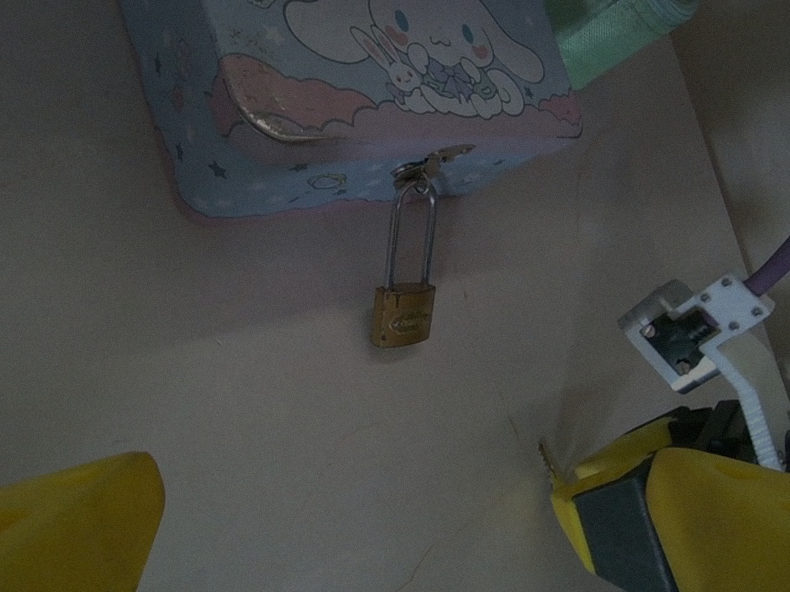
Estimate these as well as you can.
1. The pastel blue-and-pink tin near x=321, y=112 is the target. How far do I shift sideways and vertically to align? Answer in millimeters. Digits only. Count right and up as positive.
[-23, 59]
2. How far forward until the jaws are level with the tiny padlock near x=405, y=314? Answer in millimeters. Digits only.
118
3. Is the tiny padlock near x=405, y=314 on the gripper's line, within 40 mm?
yes
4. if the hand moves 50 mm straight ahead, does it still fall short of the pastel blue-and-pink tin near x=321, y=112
yes
